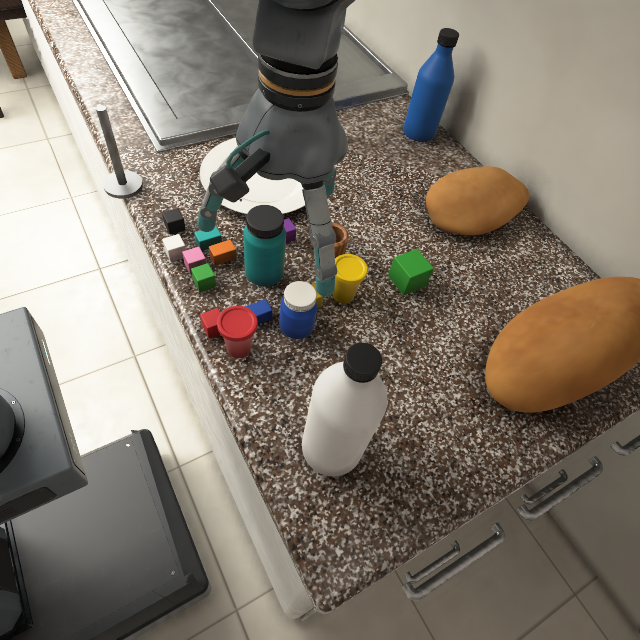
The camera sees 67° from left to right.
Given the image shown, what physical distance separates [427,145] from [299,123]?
800 mm

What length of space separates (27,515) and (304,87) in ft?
4.192

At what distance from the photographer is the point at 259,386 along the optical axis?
2.332 ft

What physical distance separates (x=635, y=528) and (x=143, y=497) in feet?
4.265

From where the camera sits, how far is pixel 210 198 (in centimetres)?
46.2

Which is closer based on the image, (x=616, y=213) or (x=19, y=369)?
(x=19, y=369)

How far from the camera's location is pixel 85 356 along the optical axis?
172.4 centimetres

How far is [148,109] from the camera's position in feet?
3.350

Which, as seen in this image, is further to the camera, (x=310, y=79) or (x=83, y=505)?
(x=83, y=505)

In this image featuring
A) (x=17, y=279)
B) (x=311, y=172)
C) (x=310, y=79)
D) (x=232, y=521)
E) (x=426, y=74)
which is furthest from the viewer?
(x=17, y=279)

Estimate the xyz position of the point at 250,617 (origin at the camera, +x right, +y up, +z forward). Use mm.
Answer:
(-192, -822, 1336)

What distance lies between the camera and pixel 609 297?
0.712 m

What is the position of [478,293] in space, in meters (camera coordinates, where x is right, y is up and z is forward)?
(0.281, 0.047, 0.857)

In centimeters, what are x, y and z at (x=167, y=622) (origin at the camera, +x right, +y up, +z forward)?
(-41.3, -82.0, 130.9)

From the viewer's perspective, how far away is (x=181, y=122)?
3.307 feet

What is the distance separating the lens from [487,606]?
1413mm

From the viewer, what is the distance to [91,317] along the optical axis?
181.7 cm

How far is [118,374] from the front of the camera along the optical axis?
169.9 cm

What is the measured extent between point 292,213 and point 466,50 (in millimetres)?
506

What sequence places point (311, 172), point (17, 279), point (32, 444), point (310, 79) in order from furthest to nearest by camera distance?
1. point (17, 279)
2. point (32, 444)
3. point (311, 172)
4. point (310, 79)

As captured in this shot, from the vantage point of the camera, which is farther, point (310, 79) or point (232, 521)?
point (232, 521)

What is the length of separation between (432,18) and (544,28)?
29.5 centimetres

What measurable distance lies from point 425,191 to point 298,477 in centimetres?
64.2
